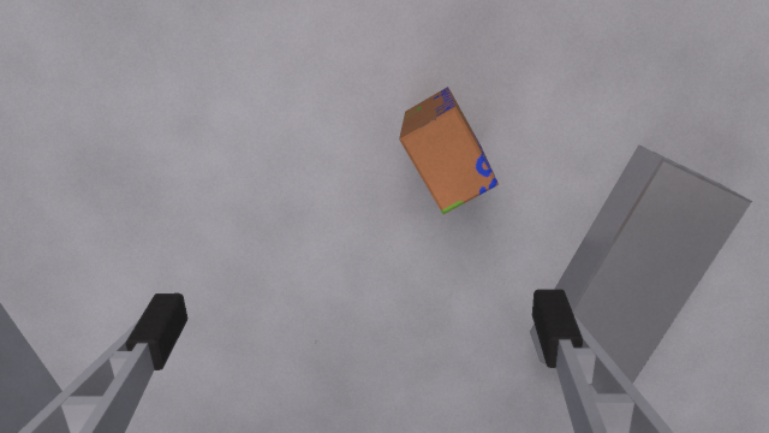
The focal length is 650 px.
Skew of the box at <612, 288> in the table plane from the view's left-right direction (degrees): 65°
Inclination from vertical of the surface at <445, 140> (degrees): 90°
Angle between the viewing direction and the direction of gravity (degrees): 17°
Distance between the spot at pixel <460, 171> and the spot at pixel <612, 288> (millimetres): 79mm
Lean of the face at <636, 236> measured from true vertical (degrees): 90°
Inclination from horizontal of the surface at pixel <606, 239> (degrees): 89°
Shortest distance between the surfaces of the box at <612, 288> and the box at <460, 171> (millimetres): 49mm
